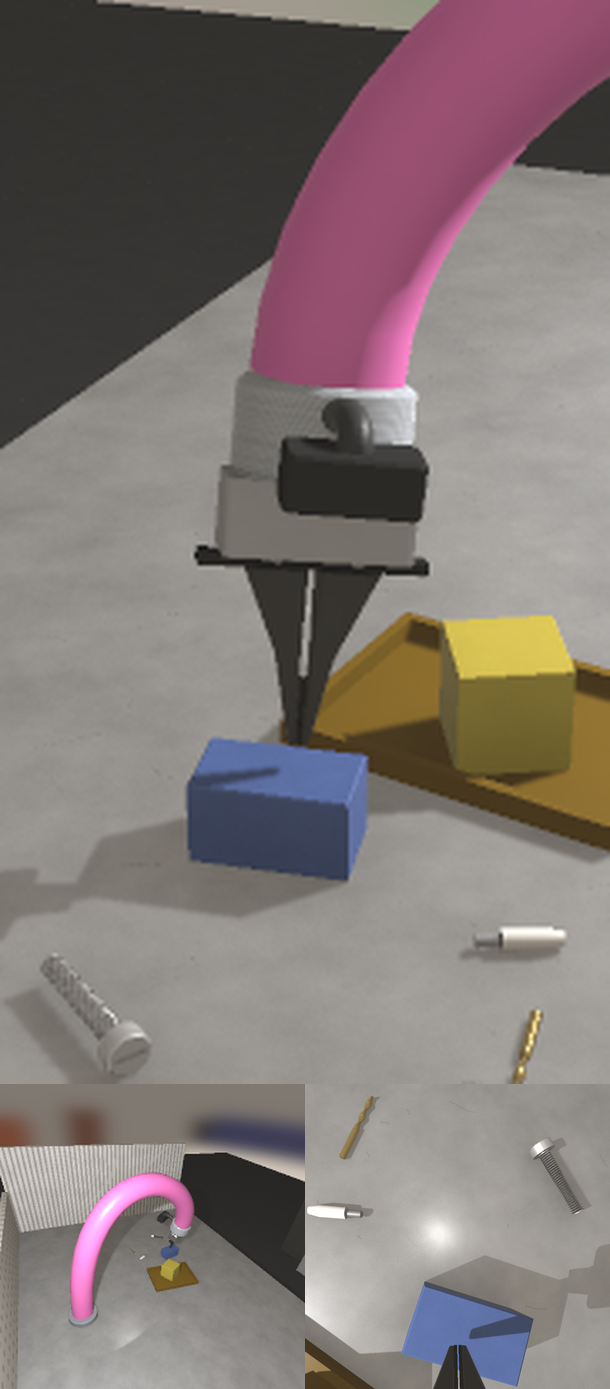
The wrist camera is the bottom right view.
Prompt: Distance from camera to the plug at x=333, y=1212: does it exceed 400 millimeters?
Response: nope

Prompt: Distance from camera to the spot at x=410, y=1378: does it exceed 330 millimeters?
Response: nope

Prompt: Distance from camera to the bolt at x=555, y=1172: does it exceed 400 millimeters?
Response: nope

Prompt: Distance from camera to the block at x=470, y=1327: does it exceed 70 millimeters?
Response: yep

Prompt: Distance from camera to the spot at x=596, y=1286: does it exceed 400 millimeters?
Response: nope

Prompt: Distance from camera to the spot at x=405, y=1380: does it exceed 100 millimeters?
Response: yep

